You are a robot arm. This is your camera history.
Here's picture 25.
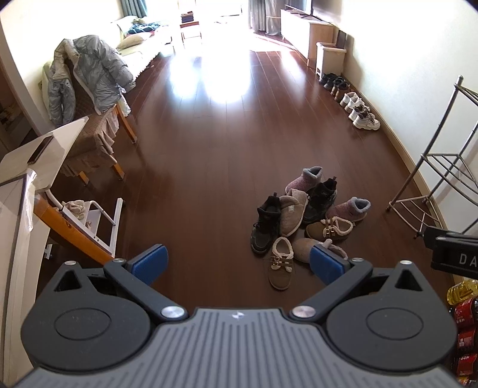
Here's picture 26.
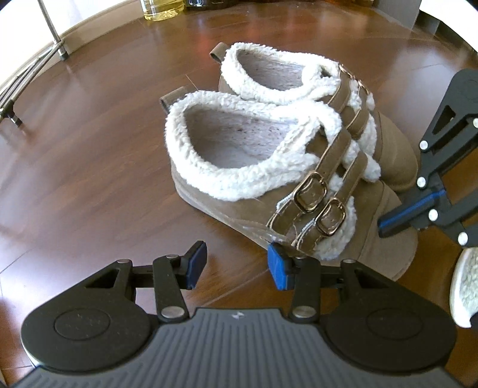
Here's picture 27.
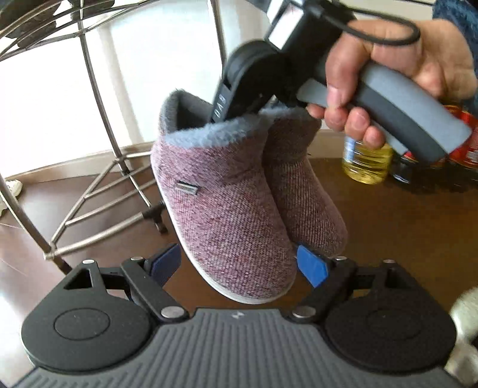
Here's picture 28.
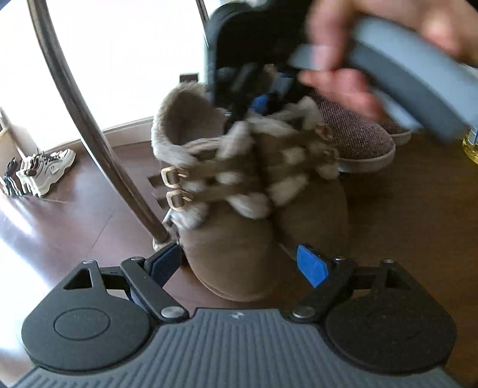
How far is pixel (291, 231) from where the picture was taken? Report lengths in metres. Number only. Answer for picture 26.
0.12
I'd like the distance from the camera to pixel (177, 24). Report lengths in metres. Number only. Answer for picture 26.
0.40
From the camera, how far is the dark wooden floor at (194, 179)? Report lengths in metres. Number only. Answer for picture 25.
1.34
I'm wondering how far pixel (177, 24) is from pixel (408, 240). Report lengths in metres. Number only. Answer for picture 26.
0.58
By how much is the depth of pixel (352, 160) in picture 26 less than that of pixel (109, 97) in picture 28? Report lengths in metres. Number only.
0.44
